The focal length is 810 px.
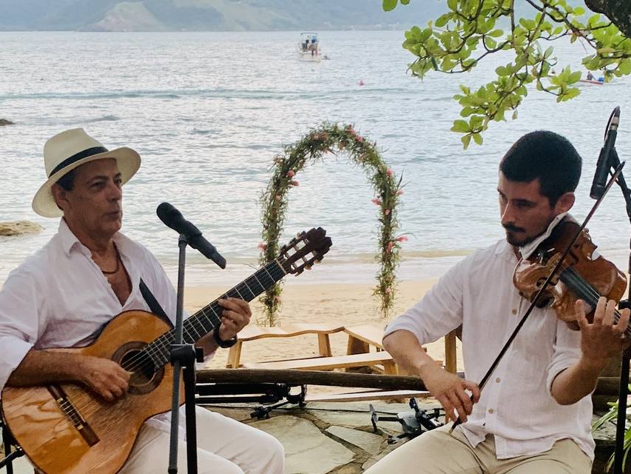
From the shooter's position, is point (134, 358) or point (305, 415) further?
point (305, 415)

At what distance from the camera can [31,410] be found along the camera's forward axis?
9.27 feet

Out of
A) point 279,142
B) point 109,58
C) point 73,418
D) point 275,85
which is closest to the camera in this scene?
point 73,418

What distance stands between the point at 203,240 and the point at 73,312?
0.82 metres

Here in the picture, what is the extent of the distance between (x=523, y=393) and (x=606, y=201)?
19401 mm

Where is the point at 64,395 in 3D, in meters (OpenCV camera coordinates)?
(-0.89, 0.56, 2.88)

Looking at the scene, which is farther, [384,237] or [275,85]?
[275,85]

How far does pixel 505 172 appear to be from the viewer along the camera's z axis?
8.62 feet

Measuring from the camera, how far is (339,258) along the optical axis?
15694 mm

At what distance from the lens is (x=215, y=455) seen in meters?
2.98

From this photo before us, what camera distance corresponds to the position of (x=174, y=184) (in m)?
23.7

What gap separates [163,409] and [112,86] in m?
49.6

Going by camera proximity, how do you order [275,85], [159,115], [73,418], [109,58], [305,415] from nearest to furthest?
[73,418], [305,415], [159,115], [275,85], [109,58]

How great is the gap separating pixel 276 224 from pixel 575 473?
6.97 meters

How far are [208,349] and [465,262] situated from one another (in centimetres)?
109

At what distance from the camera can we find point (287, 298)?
478 inches

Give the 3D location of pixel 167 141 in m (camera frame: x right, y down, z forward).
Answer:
(-5.79, -3.75, 31.66)

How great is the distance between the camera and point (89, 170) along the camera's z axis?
3.19 meters

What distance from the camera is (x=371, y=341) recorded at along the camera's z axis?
6822 millimetres

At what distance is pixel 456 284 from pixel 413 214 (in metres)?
17.3

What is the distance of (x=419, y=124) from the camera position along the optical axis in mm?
36606

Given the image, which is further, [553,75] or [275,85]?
[275,85]

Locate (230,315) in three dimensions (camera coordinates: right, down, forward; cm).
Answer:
(-33, 30, 311)
